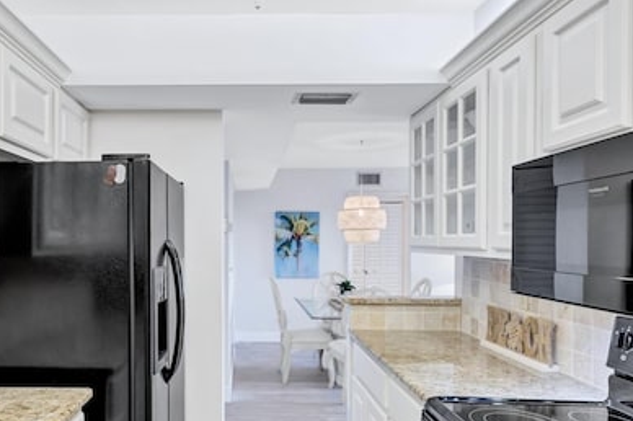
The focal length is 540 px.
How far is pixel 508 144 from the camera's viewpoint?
2.14 meters

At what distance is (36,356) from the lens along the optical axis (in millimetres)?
1856

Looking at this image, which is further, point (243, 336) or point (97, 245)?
point (243, 336)

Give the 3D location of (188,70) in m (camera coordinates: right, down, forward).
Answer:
(-0.63, -0.68, 2.65)

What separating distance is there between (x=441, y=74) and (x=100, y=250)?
1761 mm

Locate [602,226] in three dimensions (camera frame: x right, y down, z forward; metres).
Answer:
(0.69, 0.04, 1.44)

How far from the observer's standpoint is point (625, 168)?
4.50 feet

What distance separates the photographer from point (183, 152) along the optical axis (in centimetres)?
312

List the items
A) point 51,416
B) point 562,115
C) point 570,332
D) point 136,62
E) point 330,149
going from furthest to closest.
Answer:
point 330,149 > point 136,62 > point 570,332 > point 562,115 > point 51,416

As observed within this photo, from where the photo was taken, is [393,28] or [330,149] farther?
[330,149]

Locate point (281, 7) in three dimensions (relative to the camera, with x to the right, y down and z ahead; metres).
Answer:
(-0.18, -0.97, 2.70)

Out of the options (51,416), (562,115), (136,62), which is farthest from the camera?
(136,62)

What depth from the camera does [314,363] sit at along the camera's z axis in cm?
644

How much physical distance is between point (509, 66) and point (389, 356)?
4.09 feet

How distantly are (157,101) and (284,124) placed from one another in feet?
3.00

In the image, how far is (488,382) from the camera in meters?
2.02

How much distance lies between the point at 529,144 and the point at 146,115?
2.04m

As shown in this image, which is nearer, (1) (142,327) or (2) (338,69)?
(1) (142,327)

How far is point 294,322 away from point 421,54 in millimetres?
5443

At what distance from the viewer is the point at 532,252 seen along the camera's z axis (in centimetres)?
176

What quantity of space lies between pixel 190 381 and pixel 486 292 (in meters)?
1.67

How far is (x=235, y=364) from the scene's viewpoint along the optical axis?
6231 millimetres

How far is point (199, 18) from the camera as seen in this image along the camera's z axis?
2.71 metres
